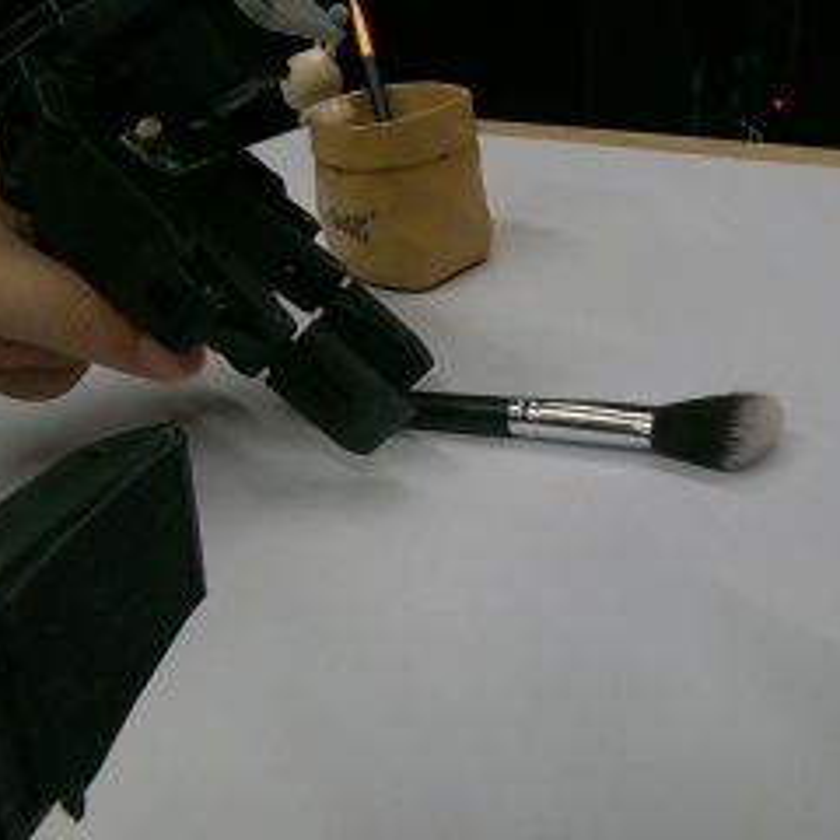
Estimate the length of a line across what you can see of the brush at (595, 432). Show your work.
Actual span ≈ 10.7 cm
Edge pixels: (435, 432), (778, 432)
Apparent span = 778 − 435 = 343 px
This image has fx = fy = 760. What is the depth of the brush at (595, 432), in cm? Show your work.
Depth = focal length × actual span ÷ apparent span = 760 × 10.7 ÷ 343 = 23.7 cm
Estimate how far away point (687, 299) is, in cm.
31.3
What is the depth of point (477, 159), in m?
0.344
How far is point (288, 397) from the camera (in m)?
0.225
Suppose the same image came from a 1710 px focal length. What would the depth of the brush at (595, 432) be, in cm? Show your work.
Depth = focal length × actual span ÷ apparent span = 1710 × 10.7 ÷ 343 = 53.3 cm
